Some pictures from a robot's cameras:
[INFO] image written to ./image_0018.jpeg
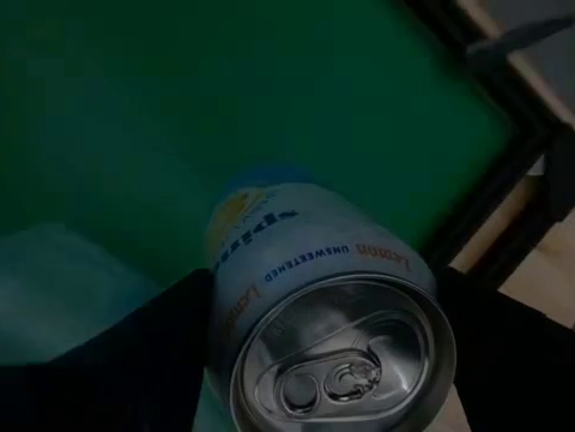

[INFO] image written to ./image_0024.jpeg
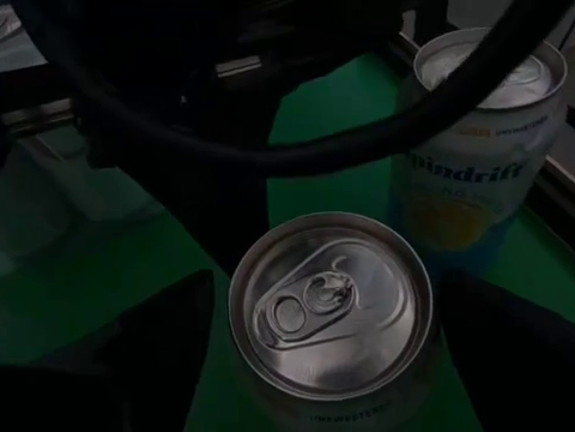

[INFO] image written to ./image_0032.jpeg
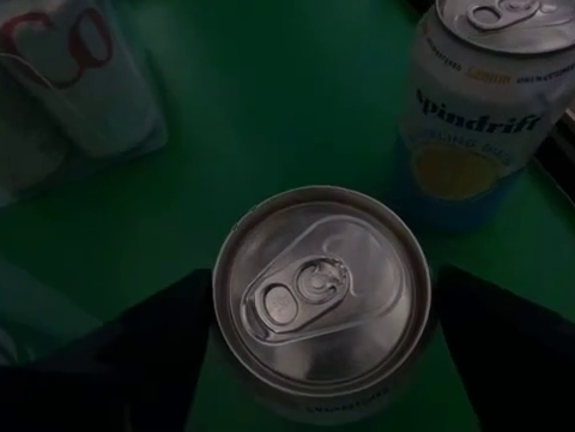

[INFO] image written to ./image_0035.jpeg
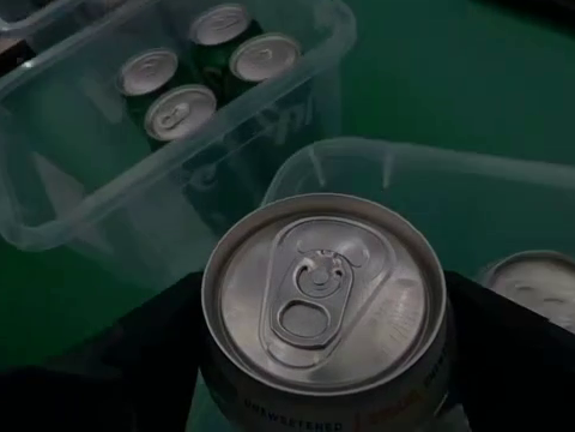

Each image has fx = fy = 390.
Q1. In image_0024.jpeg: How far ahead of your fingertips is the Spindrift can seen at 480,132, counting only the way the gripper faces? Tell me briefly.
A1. 4.8 centimetres.

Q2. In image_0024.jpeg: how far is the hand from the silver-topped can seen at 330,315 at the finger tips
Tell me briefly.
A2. Something like 0.9 centimetres.

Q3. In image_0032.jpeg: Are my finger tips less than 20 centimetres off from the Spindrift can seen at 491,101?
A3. Yes.

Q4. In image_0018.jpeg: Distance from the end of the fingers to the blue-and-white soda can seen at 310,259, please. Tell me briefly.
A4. Something like 2.3 centimetres.

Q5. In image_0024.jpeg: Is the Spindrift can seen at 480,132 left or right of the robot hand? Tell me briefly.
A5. Right, as far as I can tell.

